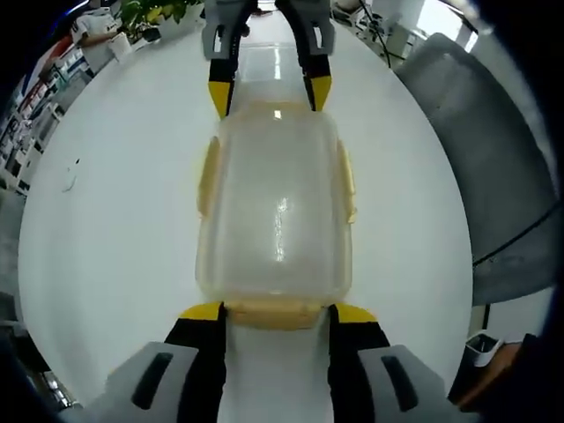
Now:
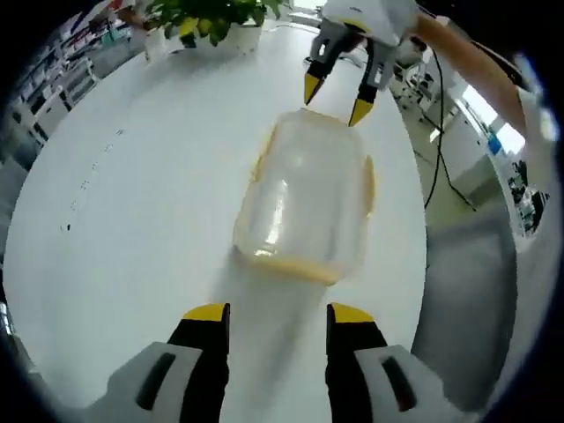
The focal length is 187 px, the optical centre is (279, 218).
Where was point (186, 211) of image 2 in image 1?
[190, 85]
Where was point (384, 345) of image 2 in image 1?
on the gripper
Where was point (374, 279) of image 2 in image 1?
[362, 87]
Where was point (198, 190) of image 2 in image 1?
[197, 75]
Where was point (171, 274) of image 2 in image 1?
[183, 115]
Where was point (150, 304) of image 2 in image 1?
[162, 145]
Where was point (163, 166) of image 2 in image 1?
[163, 80]
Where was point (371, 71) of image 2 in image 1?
moved
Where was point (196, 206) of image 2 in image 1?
[197, 80]
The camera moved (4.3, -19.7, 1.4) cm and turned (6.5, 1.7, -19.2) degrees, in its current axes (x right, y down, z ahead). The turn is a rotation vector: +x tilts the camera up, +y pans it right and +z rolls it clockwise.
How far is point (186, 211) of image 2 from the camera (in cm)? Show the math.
Same point in image 1: (190, 85)
Lens distortion: too large to triangulate
Estimated depth ~ 20.6 cm
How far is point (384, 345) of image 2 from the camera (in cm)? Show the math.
Same point in image 1: it moves with the camera, so can't triangulate
Estimated depth ~ 5.7 cm
